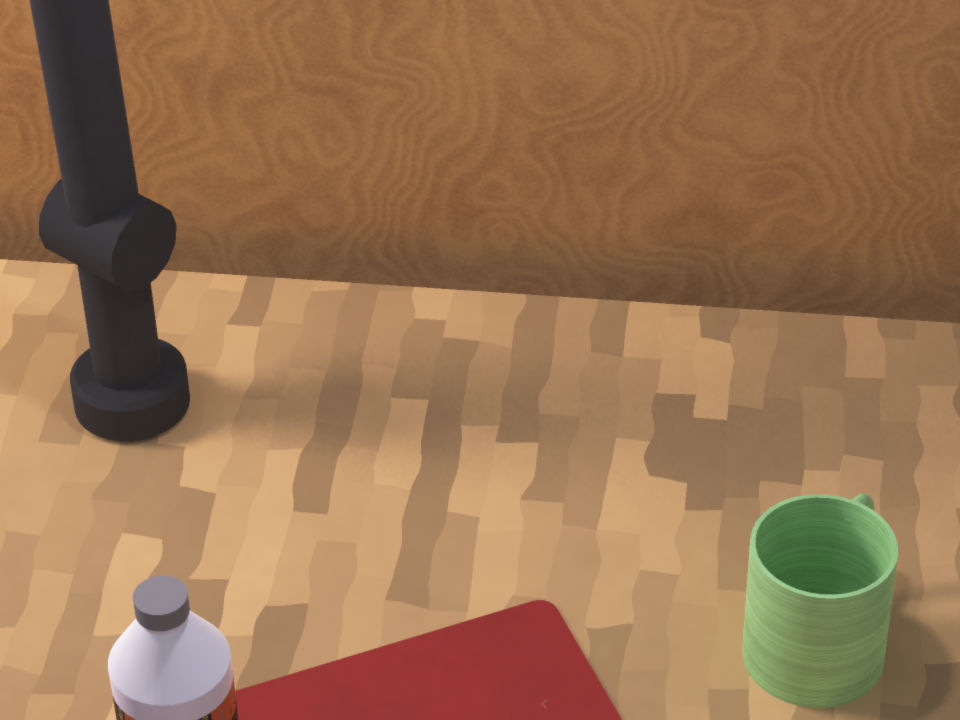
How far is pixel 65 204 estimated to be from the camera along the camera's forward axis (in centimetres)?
165.0

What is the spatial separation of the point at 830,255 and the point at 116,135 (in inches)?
21.53

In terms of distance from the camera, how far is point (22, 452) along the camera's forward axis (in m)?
1.736

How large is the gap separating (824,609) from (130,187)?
0.515m

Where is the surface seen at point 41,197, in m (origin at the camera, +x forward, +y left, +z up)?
(1.908, 0.327, 0.121)

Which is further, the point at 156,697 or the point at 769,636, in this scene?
the point at 769,636

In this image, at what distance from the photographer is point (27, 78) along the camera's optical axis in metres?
1.837

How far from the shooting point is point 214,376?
5.881 ft

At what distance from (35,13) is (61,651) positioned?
1.297ft

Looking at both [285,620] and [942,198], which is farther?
[942,198]

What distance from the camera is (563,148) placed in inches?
71.58

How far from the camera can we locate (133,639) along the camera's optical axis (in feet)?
4.614

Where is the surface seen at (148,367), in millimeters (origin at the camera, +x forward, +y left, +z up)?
(1726, 224, -5)

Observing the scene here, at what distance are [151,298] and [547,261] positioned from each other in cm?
32.7

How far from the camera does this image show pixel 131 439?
1736 mm

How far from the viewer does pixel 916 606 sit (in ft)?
5.294

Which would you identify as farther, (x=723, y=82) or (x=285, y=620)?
(x=723, y=82)
